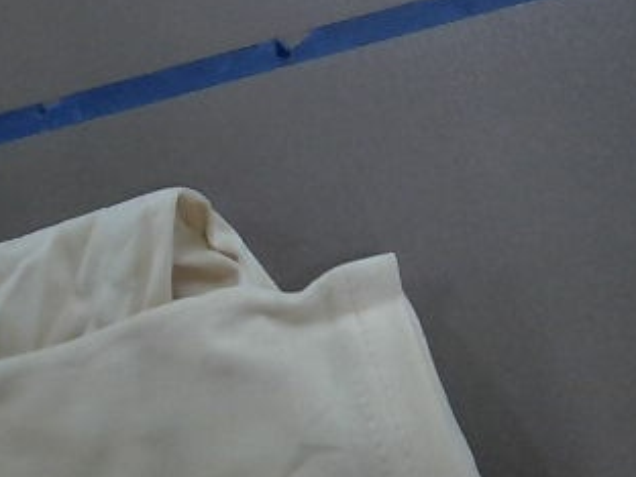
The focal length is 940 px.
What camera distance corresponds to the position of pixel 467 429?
25.0 cm

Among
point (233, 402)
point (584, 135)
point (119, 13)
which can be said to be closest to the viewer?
point (233, 402)

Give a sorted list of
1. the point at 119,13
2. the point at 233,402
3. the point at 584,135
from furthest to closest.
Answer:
the point at 119,13 → the point at 584,135 → the point at 233,402

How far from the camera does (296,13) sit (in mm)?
285

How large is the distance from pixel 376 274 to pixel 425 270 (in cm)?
1.8

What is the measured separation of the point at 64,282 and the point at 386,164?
96mm

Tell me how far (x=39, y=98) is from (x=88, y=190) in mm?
34

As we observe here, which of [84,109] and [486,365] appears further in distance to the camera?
[84,109]

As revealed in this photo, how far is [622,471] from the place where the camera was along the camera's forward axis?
0.244 meters

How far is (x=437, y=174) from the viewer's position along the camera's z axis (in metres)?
0.269

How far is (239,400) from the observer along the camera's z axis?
0.793 feet

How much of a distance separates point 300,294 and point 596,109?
3.96 inches

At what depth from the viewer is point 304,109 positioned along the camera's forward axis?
0.909 ft

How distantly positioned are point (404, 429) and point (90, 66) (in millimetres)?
145

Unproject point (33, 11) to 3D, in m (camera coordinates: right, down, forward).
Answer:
(-0.090, -0.072, 0.293)

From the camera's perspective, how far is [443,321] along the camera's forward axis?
10.16 inches

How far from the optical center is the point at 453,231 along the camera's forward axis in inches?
10.40

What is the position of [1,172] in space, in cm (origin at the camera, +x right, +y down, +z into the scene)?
(-9.5, -2.0, 28.1)

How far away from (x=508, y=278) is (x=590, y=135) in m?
0.048

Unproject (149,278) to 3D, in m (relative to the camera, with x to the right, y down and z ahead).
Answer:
(-0.046, 0.011, 0.257)

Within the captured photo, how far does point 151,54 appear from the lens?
0.285 meters

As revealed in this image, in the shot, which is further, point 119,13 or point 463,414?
point 119,13

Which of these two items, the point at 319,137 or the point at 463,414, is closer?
the point at 463,414
